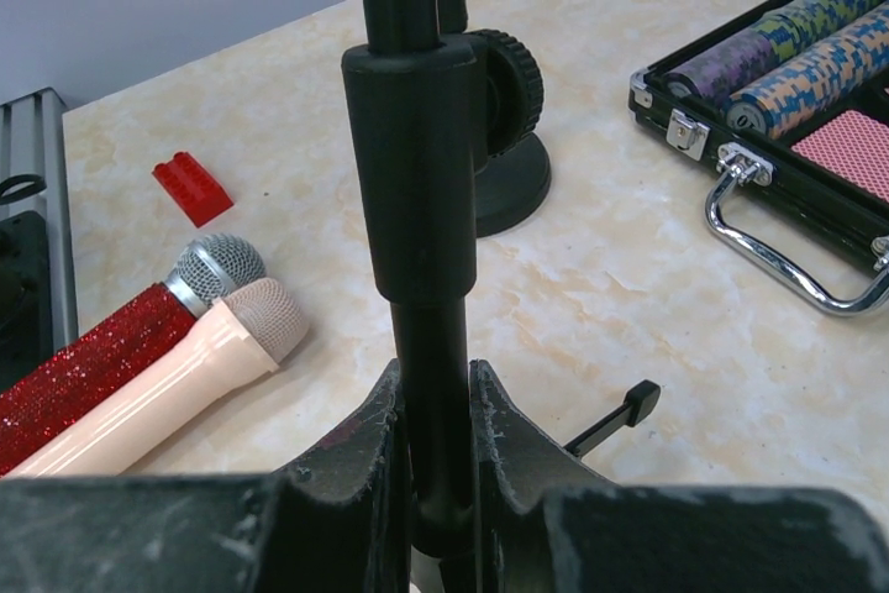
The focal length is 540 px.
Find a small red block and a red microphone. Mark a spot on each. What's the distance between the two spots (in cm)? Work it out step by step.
Small red block: pixel (189, 184), depth ≈ 39.0 cm
Red microphone: pixel (95, 365), depth ≈ 27.9 cm
Difference across the image ≈ 11.9 cm
Depth difference = 39.0 - 27.9 = 11.1 cm
Straight-line distance = √(difference across the image² + depth difference²) = √(11.9² + 11.1²) = 16.3 cm
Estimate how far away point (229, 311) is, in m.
0.28
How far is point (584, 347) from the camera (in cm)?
28.6
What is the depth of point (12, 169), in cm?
46.5
